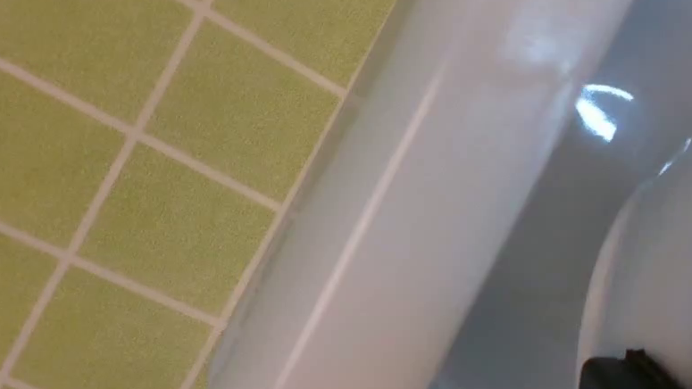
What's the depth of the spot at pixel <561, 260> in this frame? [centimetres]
25.0
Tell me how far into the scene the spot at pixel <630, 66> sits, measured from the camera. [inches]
9.6
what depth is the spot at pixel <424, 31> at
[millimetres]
102
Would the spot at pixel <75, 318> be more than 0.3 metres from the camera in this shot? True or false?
False.
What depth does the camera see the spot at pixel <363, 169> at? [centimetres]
10.0
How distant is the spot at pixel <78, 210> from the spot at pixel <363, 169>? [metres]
0.149
